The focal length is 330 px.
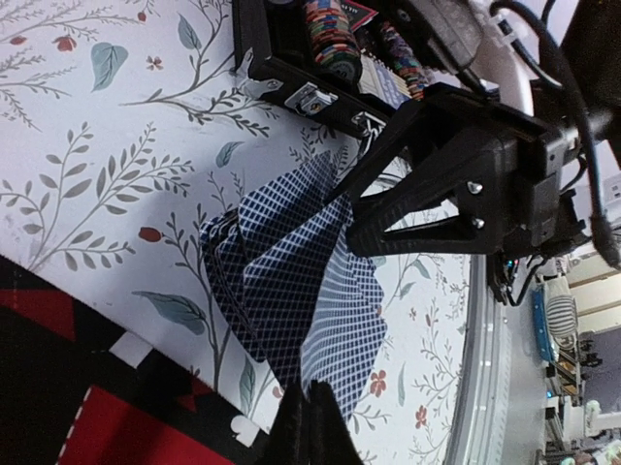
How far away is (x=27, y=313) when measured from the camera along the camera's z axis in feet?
0.258

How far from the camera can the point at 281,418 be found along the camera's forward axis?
71mm

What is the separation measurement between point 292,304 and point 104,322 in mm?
75

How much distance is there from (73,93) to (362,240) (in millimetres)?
146

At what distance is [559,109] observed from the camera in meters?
0.136

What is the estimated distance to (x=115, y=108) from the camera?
0.125 metres

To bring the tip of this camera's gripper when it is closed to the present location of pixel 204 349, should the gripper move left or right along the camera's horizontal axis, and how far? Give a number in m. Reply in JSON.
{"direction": "left", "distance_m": 0.042}

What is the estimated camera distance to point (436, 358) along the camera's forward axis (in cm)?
24.6

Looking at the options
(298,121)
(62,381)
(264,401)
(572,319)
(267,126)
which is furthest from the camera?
(572,319)

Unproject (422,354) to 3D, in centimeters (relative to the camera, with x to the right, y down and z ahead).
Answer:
(8.8, 9.7, 23.3)

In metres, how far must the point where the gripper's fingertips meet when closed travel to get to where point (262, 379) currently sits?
0.050

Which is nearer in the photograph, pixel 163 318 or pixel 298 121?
pixel 163 318

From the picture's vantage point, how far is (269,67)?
0.535 feet

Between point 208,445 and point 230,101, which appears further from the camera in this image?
point 230,101

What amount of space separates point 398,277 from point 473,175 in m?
0.128

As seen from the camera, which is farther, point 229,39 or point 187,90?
point 229,39

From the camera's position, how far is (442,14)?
101mm

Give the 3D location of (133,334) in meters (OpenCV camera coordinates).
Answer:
(-0.064, 0.039, 0.105)

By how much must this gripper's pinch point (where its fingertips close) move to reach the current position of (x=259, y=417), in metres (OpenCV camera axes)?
(-0.022, 0.031, 0.034)

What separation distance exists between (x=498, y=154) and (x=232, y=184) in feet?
0.401

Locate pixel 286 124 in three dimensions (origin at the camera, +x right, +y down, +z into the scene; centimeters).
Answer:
(-1.4, -6.6, 20.3)

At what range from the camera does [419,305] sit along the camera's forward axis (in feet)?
0.815

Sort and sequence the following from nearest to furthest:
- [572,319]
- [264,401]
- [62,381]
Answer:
1. [62,381]
2. [264,401]
3. [572,319]

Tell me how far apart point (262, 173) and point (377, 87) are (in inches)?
5.93

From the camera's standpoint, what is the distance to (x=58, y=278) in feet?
0.301

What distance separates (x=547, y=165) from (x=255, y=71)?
0.151 metres

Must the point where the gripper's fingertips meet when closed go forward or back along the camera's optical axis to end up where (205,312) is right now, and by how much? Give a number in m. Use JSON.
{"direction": "forward", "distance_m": 0.035}
